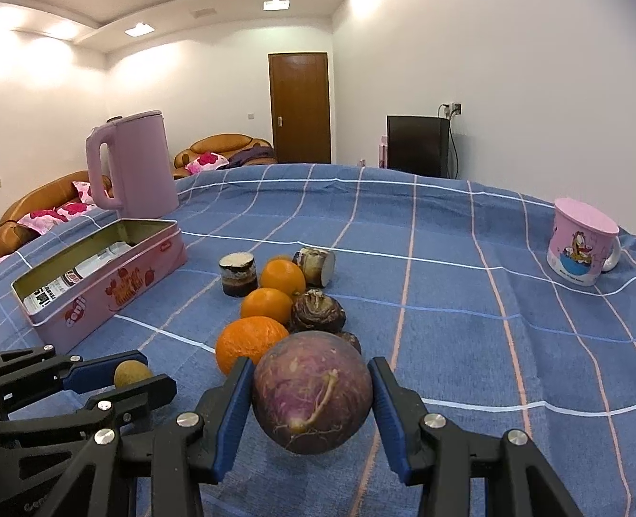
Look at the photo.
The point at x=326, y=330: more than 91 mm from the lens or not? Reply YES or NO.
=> YES
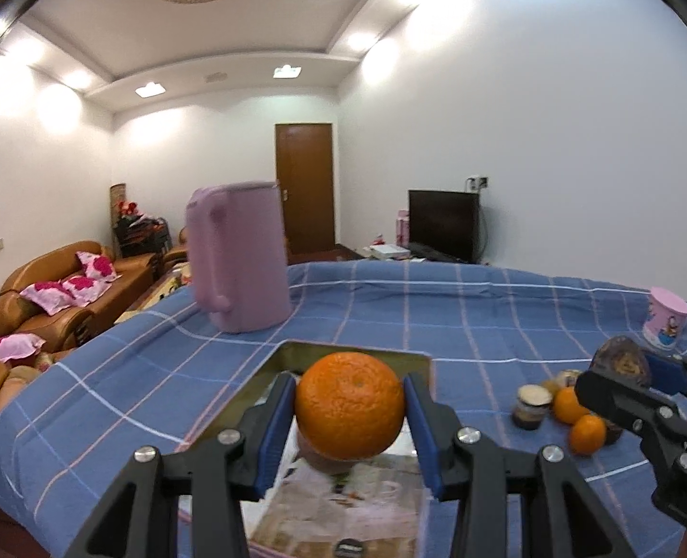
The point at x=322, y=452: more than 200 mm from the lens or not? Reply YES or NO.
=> NO
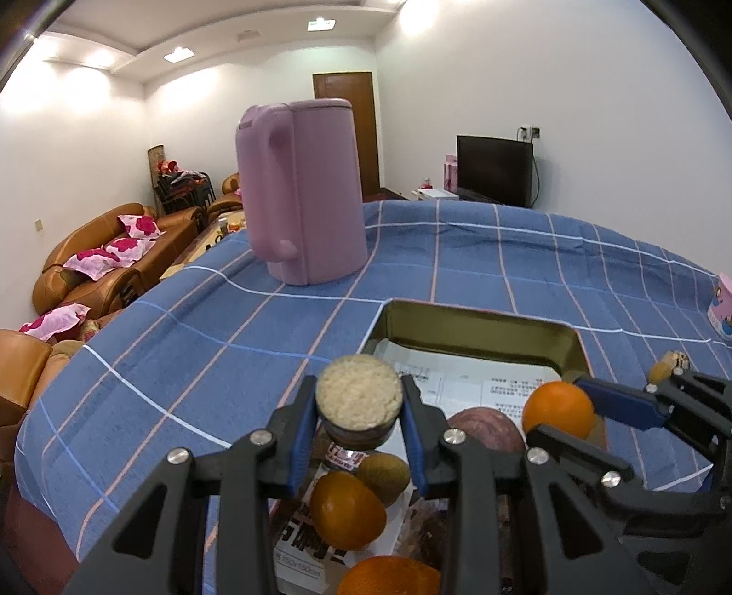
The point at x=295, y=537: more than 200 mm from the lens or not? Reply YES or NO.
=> NO
